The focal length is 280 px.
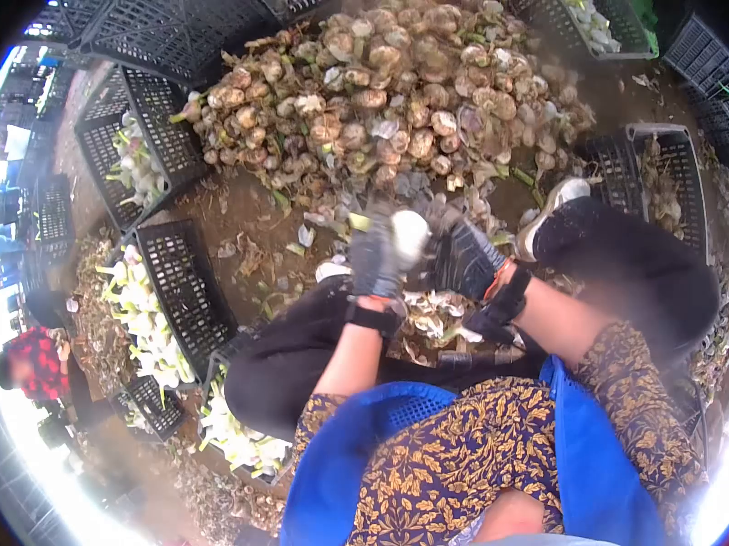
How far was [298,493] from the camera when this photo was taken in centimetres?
17.8

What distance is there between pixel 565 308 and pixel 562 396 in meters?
0.112

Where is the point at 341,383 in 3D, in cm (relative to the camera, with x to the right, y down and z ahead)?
(-2.7, 12.6, 30.2)

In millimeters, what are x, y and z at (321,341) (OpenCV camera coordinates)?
(-58, 93, 369)

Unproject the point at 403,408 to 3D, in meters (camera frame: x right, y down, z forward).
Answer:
(0.048, 0.170, 0.319)

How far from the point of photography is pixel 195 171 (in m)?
0.605

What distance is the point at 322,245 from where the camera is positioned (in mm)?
653

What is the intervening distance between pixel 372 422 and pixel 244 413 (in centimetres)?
17.8

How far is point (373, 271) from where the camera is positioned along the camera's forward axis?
31.8cm

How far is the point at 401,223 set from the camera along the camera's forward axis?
333 millimetres

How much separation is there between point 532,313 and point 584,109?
0.547m

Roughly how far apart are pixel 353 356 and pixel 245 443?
557 millimetres

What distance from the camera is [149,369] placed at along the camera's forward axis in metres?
0.619

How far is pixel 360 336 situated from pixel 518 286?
0.622 ft

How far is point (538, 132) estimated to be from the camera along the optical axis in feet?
1.542

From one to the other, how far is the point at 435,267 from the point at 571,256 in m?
0.292

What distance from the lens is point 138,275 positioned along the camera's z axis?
0.546 m

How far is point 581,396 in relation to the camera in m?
0.185
